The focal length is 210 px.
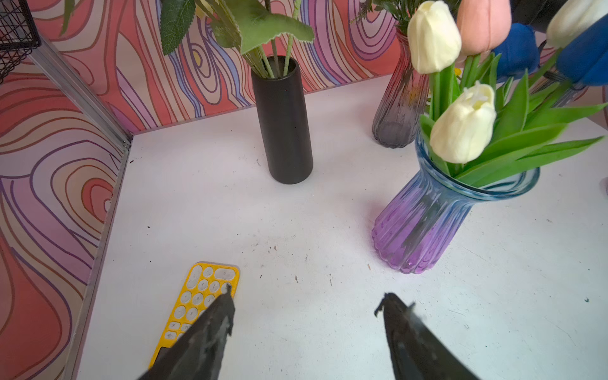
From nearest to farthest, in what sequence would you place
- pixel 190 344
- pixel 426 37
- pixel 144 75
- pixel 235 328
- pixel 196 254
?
pixel 190 344 < pixel 426 37 < pixel 235 328 < pixel 196 254 < pixel 144 75

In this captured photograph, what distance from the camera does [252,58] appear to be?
0.924ft

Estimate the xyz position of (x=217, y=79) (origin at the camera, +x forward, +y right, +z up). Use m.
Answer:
(0.568, -0.235, 0.268)

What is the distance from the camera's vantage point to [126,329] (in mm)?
322

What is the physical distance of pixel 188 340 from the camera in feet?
0.226

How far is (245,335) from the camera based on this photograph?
12.15 inches

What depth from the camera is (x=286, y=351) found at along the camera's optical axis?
29.5 centimetres

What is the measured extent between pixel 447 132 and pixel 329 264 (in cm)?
27.5

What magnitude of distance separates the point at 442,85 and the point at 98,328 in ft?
1.768

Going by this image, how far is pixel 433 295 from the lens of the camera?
323mm

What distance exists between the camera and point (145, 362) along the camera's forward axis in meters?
0.298

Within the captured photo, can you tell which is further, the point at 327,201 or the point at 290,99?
the point at 327,201

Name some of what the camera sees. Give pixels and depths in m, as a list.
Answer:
- yellow keypad [200, 296]: 0.335 m

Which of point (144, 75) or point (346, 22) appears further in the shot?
point (346, 22)

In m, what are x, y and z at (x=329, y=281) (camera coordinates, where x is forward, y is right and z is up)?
(0.342, 0.038, -0.143)

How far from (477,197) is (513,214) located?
327 millimetres

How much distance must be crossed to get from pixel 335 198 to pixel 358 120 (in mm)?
238

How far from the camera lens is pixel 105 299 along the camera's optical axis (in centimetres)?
34.8
